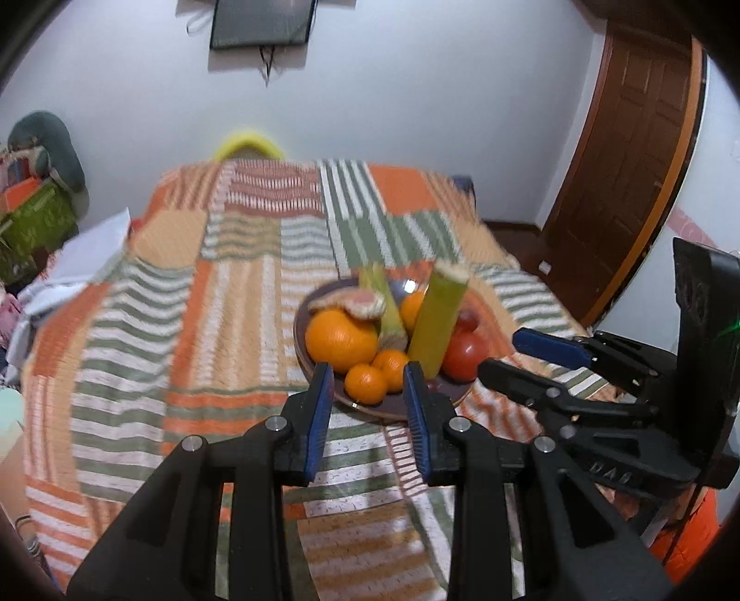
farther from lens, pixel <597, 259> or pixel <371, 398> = pixel <597, 259>
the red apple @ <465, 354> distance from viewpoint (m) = 0.249
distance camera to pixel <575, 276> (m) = 1.717
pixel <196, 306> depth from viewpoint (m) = 0.267
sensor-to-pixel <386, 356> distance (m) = 0.241
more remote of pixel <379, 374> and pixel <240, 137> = pixel <240, 137>
